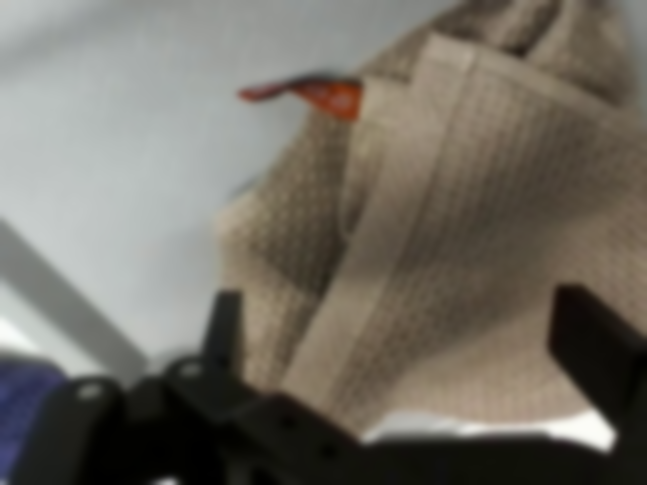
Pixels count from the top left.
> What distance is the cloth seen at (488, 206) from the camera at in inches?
7 inches
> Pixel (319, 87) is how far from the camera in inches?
7 inches
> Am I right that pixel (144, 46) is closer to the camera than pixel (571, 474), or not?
nope
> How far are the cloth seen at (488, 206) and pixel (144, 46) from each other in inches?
5 inches
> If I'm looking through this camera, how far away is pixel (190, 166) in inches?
8 inches
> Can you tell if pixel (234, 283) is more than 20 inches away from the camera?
nope
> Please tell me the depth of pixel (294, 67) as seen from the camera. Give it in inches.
8 inches
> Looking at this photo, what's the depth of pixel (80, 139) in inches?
7 inches
